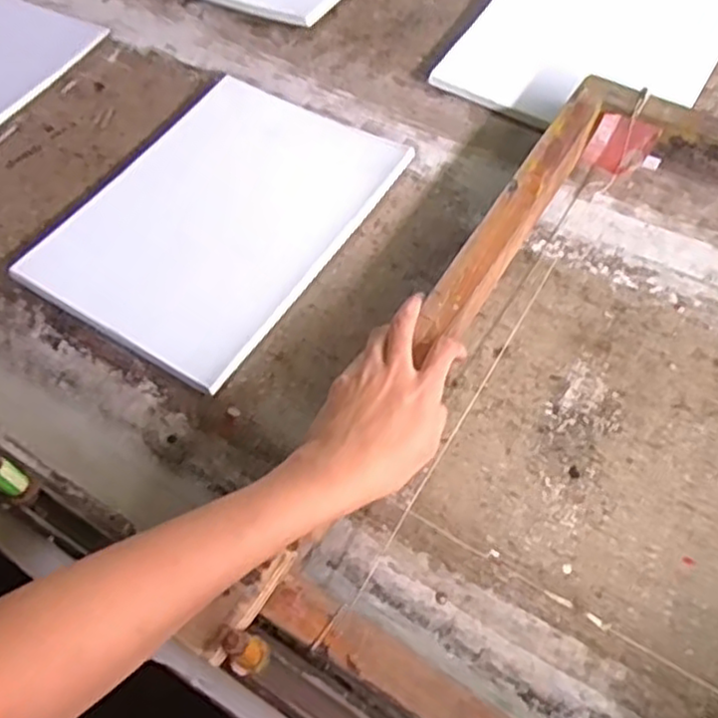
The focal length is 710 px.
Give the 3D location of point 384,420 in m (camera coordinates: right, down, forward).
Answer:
(0.016, 0.037, 0.431)

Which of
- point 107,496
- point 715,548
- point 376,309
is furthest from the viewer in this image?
point 376,309

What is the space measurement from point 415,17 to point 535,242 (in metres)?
0.32

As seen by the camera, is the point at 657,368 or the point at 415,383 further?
the point at 657,368

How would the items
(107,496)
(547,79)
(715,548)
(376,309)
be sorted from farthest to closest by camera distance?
1. (547,79)
2. (376,309)
3. (107,496)
4. (715,548)

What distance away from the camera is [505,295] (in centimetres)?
55.5

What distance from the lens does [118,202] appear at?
620 mm

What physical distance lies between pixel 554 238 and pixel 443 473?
22.6cm

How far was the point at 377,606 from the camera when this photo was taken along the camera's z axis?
1.469 ft

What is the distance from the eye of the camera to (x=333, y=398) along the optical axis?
0.45 m

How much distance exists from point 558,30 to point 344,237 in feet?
1.08

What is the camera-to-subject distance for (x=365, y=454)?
16.47 inches

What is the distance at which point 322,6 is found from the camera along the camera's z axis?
29.45 inches

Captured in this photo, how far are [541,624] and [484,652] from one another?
0.125 feet

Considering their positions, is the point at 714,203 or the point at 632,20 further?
the point at 632,20

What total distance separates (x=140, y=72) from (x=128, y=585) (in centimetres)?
55.9

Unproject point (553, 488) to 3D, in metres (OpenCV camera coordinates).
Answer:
(0.130, 0.086, 0.475)

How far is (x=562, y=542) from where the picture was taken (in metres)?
0.46

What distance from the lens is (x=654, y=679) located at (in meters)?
0.41

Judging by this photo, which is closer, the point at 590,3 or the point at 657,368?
the point at 657,368

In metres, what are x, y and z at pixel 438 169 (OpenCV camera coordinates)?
(0.072, -0.170, 0.627)

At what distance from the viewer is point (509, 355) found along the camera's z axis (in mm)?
528

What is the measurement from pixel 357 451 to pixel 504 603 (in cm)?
13.4
